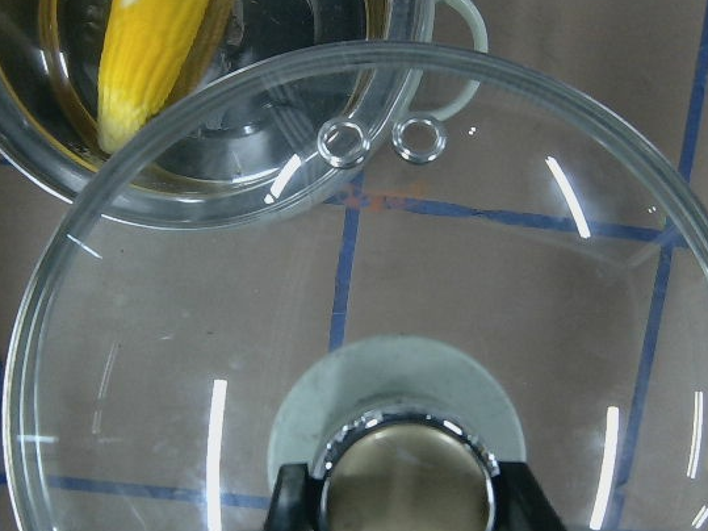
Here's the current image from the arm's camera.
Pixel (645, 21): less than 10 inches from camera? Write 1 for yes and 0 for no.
0
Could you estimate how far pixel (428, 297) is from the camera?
Looking through the camera, pixel (428, 297) is about 445 millimeters away.
